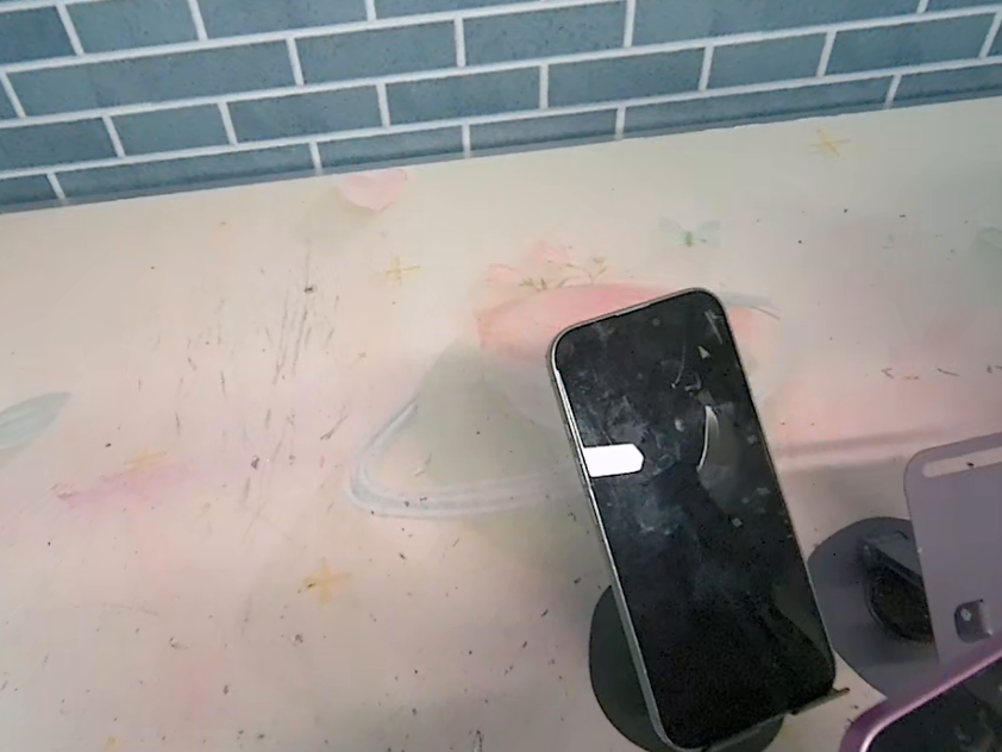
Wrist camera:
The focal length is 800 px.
Prompt: If this image were split down the middle into two tiles, which tile would hold the dark phone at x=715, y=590, left or right? Format: JSON
Response: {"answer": "right"}

Prompt: To reach the dark phone from the image centre, should the gripper move towards or away from the image's right edge? Format: JSON
Response: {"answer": "towards"}

